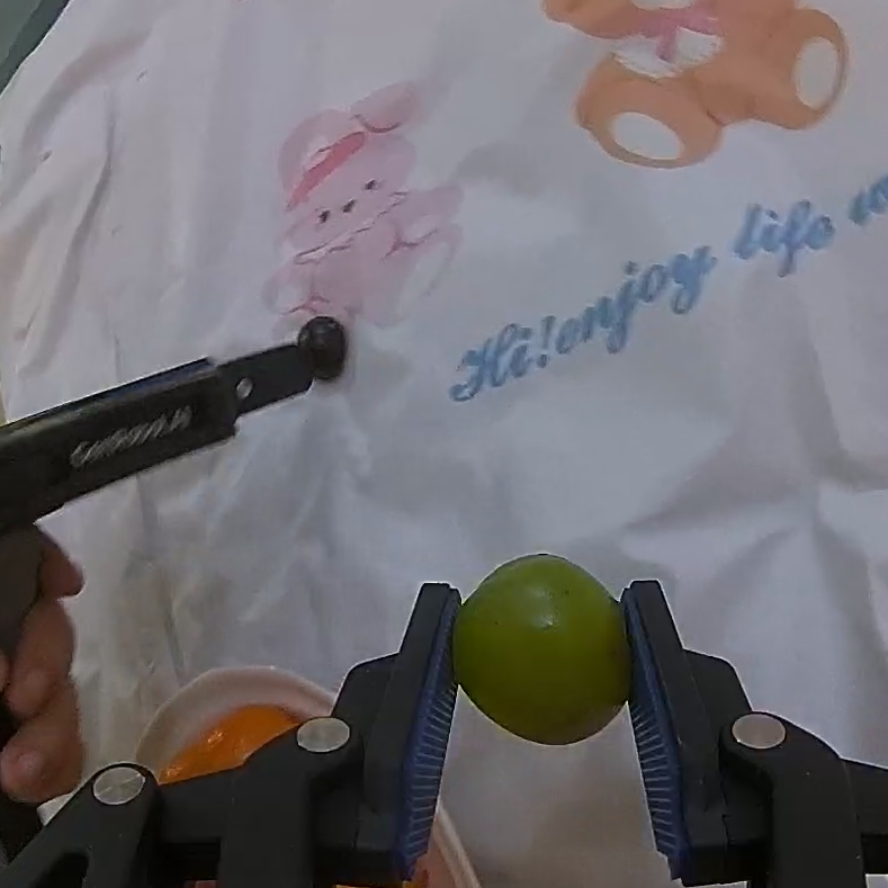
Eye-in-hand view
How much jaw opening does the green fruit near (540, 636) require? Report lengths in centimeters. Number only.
3.2
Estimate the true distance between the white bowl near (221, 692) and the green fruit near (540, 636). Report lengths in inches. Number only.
7.3
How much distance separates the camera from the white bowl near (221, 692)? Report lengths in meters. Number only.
0.232
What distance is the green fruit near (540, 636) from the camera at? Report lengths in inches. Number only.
4.2
